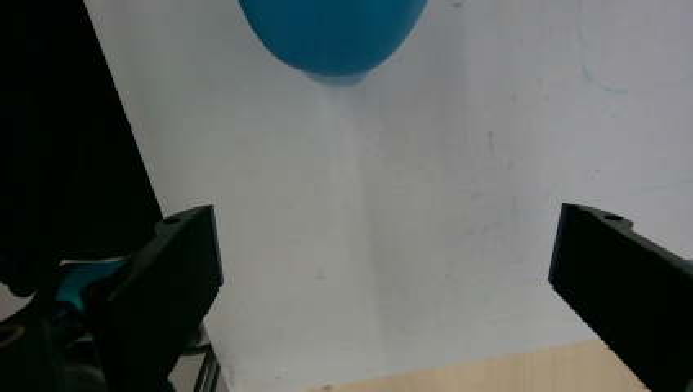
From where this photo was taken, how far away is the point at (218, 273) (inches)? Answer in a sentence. The point at (218, 273) sits 3.8 in from the camera.
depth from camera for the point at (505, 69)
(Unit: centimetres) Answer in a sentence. The estimated depth of the point at (505, 69) from the camera is 23.2 cm.
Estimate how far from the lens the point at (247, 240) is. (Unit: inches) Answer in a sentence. The distance from the camera to the point at (247, 240) is 10.4 in.
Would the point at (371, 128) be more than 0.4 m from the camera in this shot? no
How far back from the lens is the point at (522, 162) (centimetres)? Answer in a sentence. Measured from the camera, the point at (522, 162) is 25.0 cm away.
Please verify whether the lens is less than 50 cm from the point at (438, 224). yes
